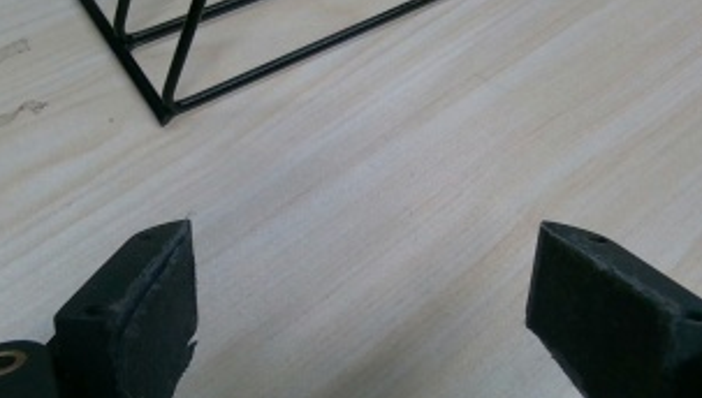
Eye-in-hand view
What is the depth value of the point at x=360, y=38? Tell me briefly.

Estimated at 18.4 centimetres.

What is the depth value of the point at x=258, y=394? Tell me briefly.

Estimated at 12.2 centimetres.

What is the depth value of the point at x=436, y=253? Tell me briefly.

Estimated at 14.8 centimetres.

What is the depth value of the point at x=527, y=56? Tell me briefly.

Estimated at 19.2 centimetres.

